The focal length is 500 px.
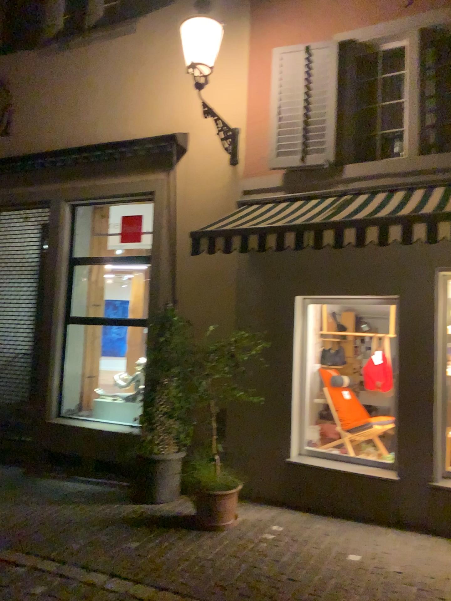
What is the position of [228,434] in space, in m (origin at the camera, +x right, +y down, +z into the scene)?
(0.03, 1.40, 4.98)

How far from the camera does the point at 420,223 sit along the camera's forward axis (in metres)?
3.74

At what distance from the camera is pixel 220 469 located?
4.88 metres

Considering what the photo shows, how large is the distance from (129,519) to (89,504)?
1.80 feet

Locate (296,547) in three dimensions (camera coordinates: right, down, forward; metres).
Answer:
(0.59, 2.10, 4.14)

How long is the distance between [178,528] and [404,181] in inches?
153

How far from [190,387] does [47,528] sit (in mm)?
1791

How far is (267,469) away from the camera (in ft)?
16.3

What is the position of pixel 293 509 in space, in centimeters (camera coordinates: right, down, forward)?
(69, 214, 496)

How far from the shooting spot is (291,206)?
4711 millimetres

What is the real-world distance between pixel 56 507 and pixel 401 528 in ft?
10.8

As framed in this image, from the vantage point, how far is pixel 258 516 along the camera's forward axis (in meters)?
4.78

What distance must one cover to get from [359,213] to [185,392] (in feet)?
7.14

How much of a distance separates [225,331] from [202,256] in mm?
742

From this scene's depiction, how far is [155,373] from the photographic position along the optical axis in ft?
15.7

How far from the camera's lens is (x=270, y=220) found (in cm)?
433

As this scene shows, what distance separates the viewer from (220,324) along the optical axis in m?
4.73

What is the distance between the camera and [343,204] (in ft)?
14.8
